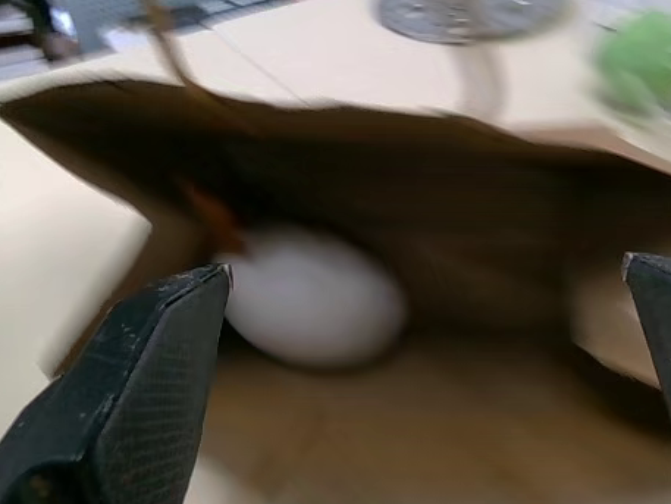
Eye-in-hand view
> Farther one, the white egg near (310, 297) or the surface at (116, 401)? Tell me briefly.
The white egg near (310, 297), I'd say.
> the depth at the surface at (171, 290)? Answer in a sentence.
The depth is 0.085m.
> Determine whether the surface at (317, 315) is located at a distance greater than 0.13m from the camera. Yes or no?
Yes.
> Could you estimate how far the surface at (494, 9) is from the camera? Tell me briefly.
Roughly 0.574m from the viewpoint.
